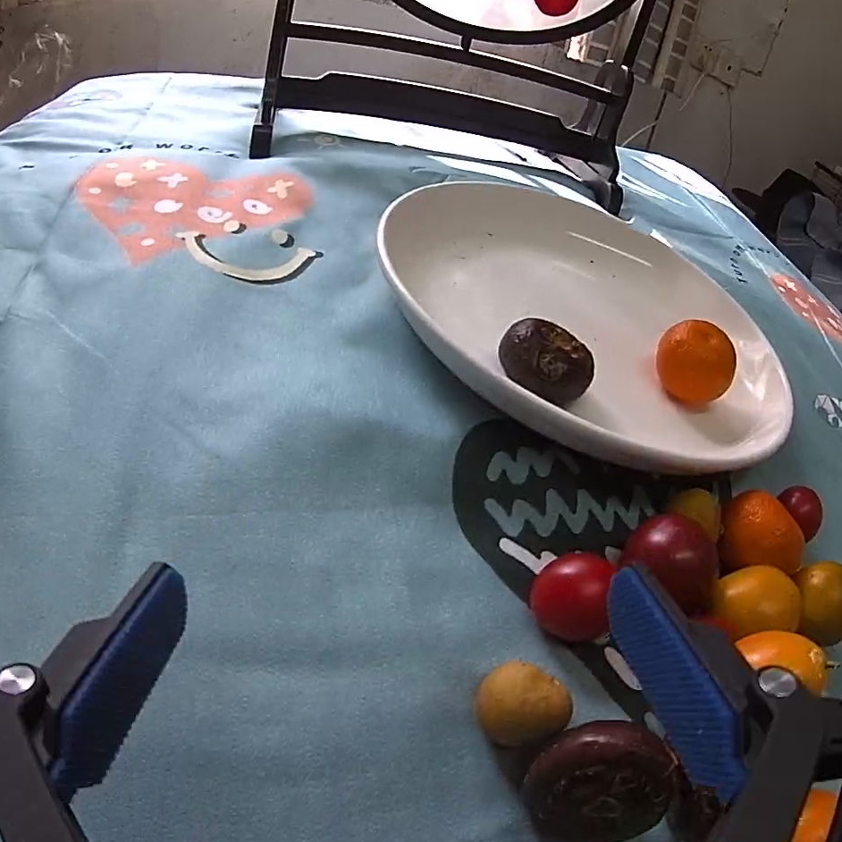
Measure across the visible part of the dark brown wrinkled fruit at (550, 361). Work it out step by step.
True size ≈ 4.4 cm
Opposite edges: (503, 335), (590, 383)
Apparent size = sqrt((590 - 503)^2 + (383 - 335)^2) = 99 px
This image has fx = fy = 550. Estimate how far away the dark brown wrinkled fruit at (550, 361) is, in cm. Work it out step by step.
Depth = focal length * true size / apparent size = 550 * 4.4 / 99 = 24.4 cm
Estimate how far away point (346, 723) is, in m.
0.137
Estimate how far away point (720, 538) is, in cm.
19.9
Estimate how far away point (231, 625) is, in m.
0.150
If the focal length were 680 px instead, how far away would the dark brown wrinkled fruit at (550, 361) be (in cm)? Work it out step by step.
Depth = focal length * true size / apparent size = 680 * 4.4 / 99 = 30.2 cm
